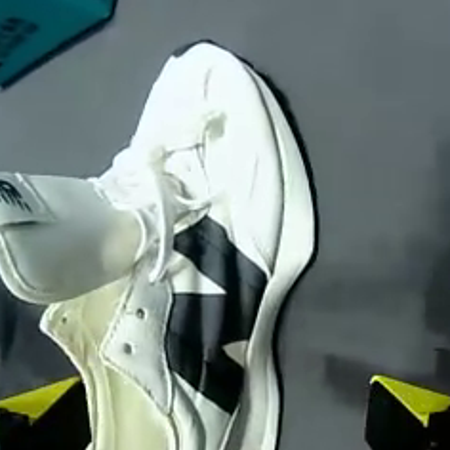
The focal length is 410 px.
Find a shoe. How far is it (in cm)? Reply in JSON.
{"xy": [166, 260], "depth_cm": 18.3}
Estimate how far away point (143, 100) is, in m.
0.335
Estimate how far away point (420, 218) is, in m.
0.190
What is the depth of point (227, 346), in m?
0.198
